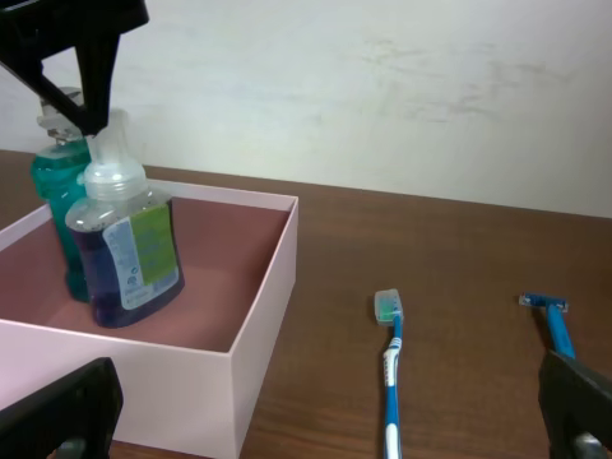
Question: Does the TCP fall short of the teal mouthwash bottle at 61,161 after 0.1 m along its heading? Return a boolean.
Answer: True

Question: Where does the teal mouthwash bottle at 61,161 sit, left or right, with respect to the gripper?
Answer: Left

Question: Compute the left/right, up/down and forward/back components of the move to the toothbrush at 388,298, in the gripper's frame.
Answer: 0.062 m to the right; 0.142 m down; 0.243 m forward

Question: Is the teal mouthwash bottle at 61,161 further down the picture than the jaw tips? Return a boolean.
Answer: False

